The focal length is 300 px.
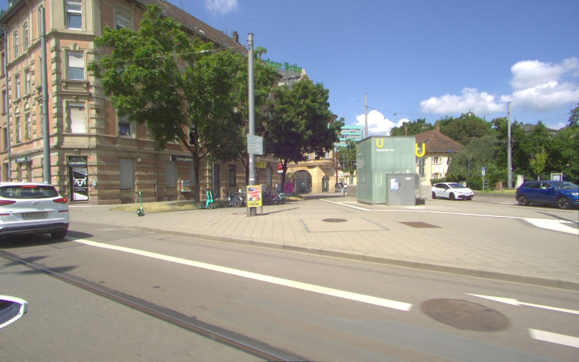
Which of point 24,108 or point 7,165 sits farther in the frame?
point 7,165

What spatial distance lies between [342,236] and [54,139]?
23.1 m

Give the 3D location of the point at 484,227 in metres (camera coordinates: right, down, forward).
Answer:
(6.10, 1.24, 9.28)

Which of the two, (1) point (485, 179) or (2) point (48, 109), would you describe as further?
(1) point (485, 179)

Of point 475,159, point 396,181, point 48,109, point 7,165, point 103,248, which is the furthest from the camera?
point 475,159

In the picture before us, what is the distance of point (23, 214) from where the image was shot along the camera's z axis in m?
7.33

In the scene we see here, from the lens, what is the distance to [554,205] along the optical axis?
17.4 m

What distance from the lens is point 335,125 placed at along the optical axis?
32.5 m

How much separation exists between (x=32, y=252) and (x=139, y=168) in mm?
18497

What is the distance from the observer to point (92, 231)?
9.78 m

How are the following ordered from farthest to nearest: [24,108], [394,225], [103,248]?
[24,108] → [394,225] → [103,248]

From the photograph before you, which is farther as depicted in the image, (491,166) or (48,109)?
(491,166)

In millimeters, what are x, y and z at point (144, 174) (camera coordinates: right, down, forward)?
(-11935, -930, 24316)

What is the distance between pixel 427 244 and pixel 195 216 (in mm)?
9626

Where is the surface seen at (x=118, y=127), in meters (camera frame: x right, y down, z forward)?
(-13.04, -4.32, 22.58)

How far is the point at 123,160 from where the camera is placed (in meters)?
23.2

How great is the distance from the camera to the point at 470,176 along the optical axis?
50.6 metres

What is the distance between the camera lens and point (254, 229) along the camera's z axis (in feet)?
30.3

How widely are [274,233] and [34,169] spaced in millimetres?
26418

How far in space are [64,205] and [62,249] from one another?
1.51 metres

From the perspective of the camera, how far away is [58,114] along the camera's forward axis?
20.7 m

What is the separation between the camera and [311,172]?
49.1 metres

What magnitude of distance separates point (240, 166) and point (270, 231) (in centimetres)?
2602
